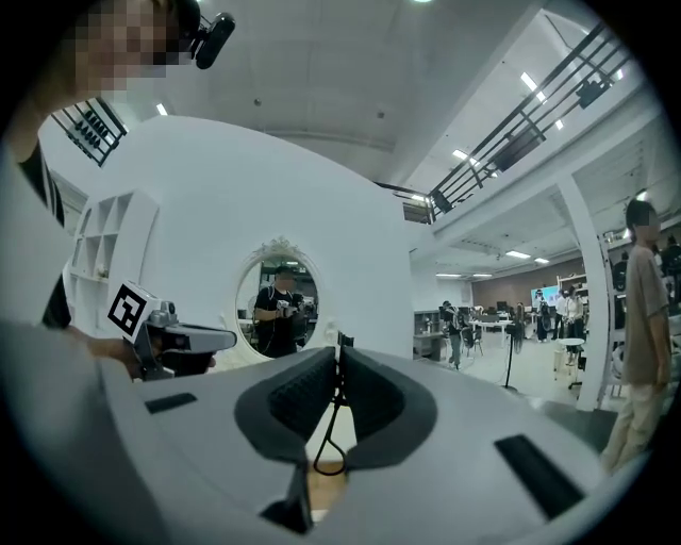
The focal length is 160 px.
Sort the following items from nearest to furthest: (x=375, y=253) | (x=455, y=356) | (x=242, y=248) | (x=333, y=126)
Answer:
(x=242, y=248), (x=375, y=253), (x=455, y=356), (x=333, y=126)

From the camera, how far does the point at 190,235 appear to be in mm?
762

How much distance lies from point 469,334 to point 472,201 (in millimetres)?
2817

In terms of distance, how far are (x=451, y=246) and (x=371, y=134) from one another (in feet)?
12.337

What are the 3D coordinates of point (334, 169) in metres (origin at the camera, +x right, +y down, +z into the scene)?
(-0.033, -0.742, 1.083)

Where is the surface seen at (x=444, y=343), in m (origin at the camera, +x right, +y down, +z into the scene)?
(2.696, 1.899, 3.465)

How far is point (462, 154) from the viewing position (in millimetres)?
3418

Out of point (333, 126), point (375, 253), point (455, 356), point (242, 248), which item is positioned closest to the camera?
point (242, 248)

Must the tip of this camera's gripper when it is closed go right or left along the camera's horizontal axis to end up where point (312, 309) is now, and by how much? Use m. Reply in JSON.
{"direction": "left", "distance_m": 0.141}

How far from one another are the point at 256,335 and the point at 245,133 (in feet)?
5.194

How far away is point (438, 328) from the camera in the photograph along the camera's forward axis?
3744 mm

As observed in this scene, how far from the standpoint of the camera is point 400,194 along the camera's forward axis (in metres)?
3.406

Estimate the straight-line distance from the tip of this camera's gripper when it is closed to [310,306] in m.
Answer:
0.793

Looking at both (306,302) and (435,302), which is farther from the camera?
(435,302)

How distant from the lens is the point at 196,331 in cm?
16.9

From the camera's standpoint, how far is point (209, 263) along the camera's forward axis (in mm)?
766

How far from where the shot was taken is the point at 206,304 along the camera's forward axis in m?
0.725

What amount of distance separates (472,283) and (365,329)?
6.173 meters

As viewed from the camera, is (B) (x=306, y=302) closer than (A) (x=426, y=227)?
Yes

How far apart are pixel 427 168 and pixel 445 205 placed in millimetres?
2327

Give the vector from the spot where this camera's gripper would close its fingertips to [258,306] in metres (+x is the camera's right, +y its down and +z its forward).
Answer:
(-0.446, 0.153, 0.723)

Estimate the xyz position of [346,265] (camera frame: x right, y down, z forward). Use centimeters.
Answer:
(4.2, -2.2, 92.5)

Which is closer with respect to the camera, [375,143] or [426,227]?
[426,227]

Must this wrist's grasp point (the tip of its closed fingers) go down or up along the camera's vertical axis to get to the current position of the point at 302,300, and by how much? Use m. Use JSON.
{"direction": "down", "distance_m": 0.122}

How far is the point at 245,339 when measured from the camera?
0.766 meters

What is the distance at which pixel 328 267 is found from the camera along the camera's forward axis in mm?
898

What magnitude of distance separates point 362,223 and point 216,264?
91.6cm
